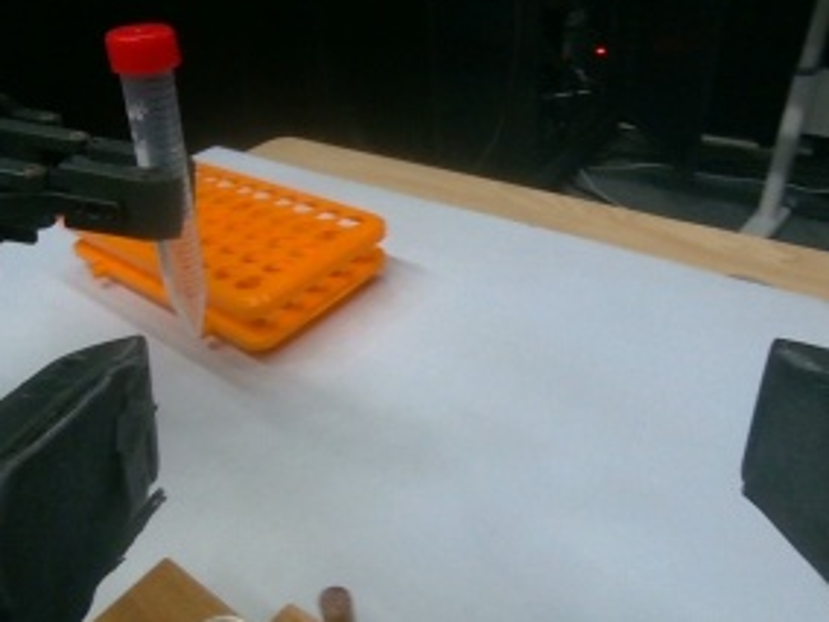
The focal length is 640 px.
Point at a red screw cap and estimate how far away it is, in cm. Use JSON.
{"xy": [141, 45], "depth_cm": 20.1}
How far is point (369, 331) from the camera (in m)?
0.403
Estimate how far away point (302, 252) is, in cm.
40.3
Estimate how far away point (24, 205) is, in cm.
20.4
